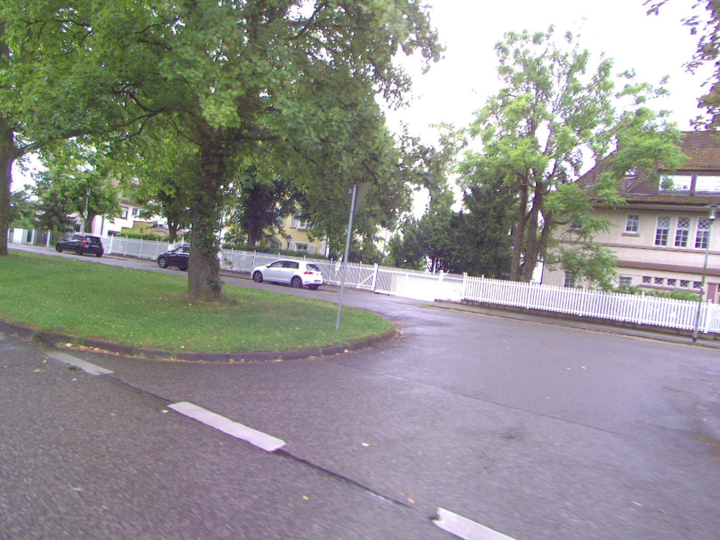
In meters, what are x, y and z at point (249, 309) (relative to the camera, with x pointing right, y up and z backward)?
(-2.67, -0.92, -10.61)

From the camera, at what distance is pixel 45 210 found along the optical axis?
149ft

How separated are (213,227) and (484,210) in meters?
21.8

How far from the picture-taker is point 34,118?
770 centimetres

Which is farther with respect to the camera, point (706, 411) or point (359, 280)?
point (359, 280)

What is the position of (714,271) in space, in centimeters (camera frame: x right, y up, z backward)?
(1959, -11, -2506)

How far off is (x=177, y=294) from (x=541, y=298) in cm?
1774

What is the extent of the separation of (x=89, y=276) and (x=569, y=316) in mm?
20506

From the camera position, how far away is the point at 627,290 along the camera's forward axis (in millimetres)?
22690

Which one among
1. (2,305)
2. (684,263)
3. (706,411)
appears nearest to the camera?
(706,411)

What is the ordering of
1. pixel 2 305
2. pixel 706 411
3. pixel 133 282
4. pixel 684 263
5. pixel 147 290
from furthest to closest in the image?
1. pixel 684 263
2. pixel 133 282
3. pixel 147 290
4. pixel 2 305
5. pixel 706 411

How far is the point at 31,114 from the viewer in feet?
26.1

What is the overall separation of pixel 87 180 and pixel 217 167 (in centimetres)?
3628

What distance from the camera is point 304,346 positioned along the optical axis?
7.77 m

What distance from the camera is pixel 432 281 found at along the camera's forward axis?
31712 millimetres

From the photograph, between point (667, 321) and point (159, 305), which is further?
point (667, 321)

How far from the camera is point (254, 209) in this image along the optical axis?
108 ft

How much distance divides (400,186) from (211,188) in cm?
483

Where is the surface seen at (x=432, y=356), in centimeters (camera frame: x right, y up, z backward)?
(137, -159, -844)

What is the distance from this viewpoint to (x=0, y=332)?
24.0 ft

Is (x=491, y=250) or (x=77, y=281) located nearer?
(x=77, y=281)

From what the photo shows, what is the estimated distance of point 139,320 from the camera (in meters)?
8.45

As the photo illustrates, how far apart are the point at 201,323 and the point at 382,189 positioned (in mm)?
4908
